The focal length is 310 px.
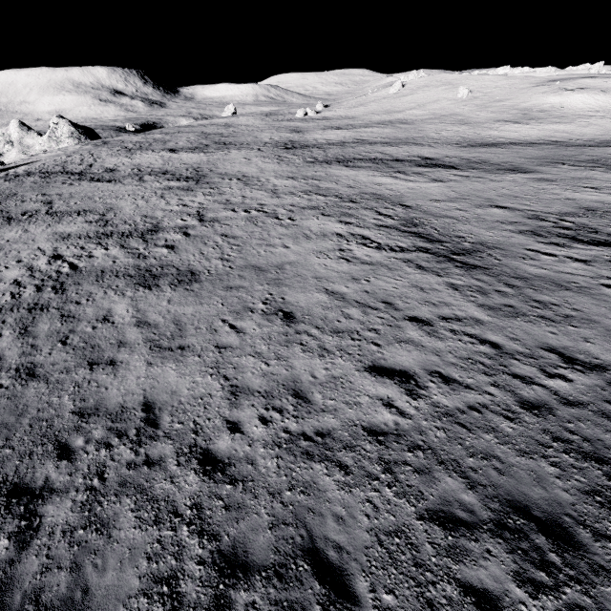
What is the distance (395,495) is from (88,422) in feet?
26.3

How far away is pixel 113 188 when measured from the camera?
3055cm

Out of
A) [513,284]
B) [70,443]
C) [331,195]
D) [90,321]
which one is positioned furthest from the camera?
[331,195]

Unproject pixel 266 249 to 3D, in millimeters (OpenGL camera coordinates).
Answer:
(-2179, 3148, -17219)

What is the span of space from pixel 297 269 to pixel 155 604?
1231 cm

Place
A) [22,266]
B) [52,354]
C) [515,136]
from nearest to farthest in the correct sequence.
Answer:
[52,354] < [22,266] < [515,136]

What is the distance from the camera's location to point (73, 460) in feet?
24.2

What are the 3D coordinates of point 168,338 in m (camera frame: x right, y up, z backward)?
(-4.98, -1.20, -11.11)

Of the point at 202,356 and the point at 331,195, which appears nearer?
the point at 202,356

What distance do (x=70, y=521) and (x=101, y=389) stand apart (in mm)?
3754

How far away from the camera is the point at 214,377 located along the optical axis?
9.41 m

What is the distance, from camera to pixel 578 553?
5273mm

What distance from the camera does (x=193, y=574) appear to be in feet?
17.6

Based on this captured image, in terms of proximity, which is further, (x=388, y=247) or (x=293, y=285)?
(x=388, y=247)

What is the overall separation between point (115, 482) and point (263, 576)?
3.94 metres

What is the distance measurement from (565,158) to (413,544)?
4498 cm

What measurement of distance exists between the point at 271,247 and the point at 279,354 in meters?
8.84

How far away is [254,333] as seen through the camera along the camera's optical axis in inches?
438

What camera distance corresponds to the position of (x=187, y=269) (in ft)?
51.1

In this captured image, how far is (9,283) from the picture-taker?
15.0 meters

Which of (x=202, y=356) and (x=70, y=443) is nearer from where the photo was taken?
(x=70, y=443)

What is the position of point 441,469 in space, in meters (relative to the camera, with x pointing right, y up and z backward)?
(2.98, -3.59, -6.70)

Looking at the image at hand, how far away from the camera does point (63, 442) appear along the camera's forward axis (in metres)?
7.78
